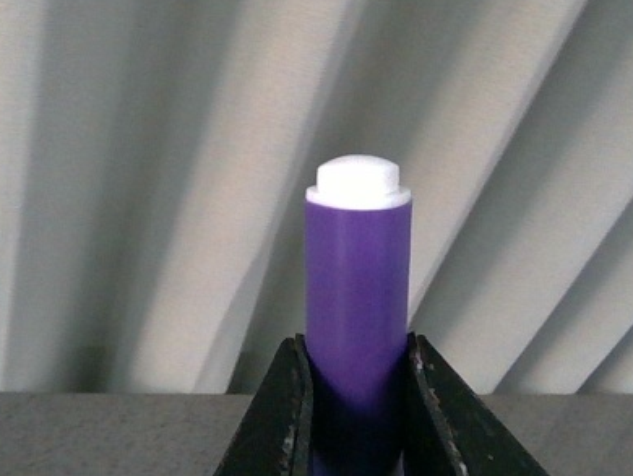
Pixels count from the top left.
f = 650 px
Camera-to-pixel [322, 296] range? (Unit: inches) 3.5
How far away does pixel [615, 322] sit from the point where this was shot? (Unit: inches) 21.9
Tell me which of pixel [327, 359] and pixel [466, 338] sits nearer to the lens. pixel [327, 359]
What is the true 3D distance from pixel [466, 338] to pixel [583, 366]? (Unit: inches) 5.2
